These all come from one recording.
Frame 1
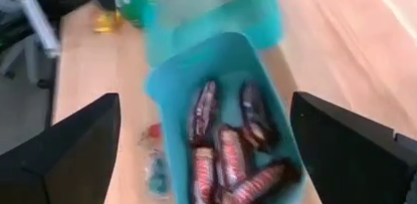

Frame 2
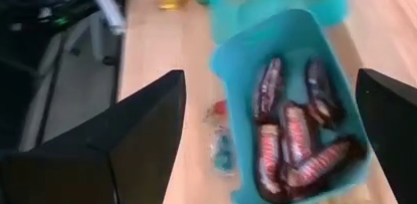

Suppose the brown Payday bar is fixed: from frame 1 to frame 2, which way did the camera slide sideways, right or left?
left
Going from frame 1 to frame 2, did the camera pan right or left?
left
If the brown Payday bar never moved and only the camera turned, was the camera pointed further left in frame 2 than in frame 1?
yes
